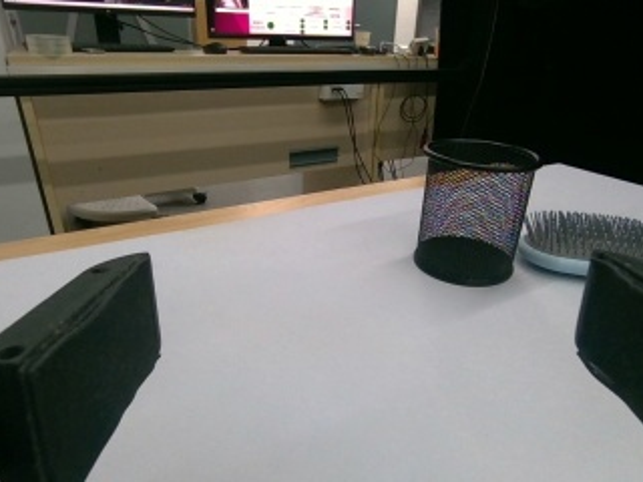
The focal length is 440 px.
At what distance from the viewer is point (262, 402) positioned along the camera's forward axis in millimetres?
230

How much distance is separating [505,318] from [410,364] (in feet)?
0.299

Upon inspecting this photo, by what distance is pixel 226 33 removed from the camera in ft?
5.456

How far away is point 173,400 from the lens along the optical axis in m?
0.230

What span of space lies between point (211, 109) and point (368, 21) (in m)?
4.244

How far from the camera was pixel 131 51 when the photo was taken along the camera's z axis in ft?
4.760

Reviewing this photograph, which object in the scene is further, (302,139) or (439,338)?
(302,139)

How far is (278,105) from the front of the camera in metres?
1.520

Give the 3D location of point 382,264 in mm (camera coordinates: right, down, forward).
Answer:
(53, 20, 378)

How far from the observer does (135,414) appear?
8.65 inches

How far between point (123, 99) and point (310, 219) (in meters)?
1.070

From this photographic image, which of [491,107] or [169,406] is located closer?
[169,406]

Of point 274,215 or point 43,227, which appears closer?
point 274,215

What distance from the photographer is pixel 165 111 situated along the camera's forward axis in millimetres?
1350

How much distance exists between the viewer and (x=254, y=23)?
1.686 m

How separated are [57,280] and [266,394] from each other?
8.37 inches

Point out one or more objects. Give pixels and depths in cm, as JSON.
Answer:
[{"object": "cup", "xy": [477, 211], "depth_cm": 32.0}, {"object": "hairbrush", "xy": [597, 235], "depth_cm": 36.3}]

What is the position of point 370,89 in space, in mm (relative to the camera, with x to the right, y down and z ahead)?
(188, -580, 1666)
